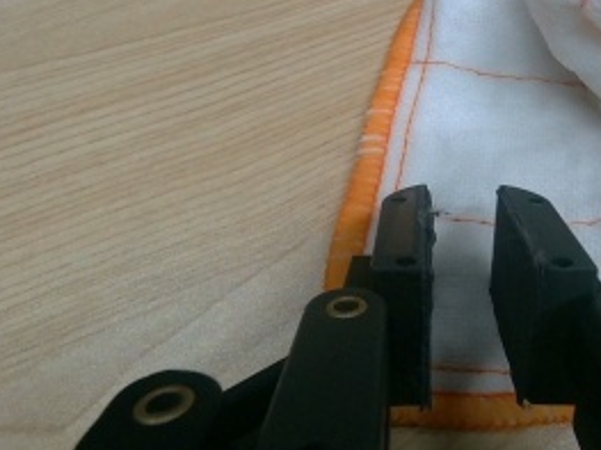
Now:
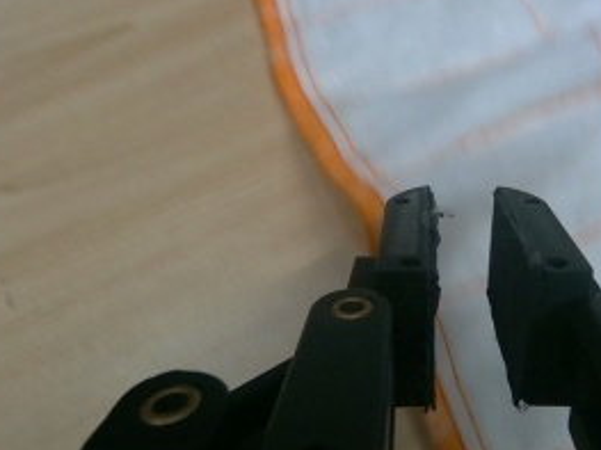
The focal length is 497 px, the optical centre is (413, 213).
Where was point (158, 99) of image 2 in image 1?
[103, 3]
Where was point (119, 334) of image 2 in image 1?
[18, 245]
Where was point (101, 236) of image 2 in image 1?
[15, 139]
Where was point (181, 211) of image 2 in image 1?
[110, 119]
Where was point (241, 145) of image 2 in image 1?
[187, 55]
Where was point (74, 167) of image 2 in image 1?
out of view
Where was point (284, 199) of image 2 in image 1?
[227, 115]
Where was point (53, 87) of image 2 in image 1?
out of view
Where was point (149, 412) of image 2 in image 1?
on the gripper
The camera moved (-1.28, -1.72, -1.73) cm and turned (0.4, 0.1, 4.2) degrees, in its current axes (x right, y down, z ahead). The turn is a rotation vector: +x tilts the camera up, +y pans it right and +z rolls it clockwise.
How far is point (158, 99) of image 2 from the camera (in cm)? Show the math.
Match in image 1: (103, 3)
Lens distortion: small
Corrected for the turn = (103, 3) rotated by (-0.4, -0.1, -4.2) degrees = (88, 30)
Parallax in x = 88 - 158 = -70 px
Pixels from centre = 88 - 413 = -325 px
Depth = (focal length × move right - pixels from centre × move ahead) / parallax = (497 × (-1.28) - (-325) × (-1.73)) / (-70) = (-636.16 - 562.25) / (-70) = -1198.41 / (-70) = 17.1 cm
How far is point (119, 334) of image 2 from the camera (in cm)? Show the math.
Match in image 1: (18, 245)
Lens distortion: small
Corrected for the turn = (18, 245) rotated by (-0.4, -0.1, -4.2) degrees = (20, 277)
Parallax in x = 20 - 119 = -99 px
Pixels from centre = 20 - 413 = -393 px
Depth = (focal length × move right - pixels from centre × move ahead) / parallax = (497 × (-1.28) - (-393) × (-1.73)) / (-99) = (-636.16 - 679.89) / (-99) = -1316.05 / (-99) = 13.3 cm
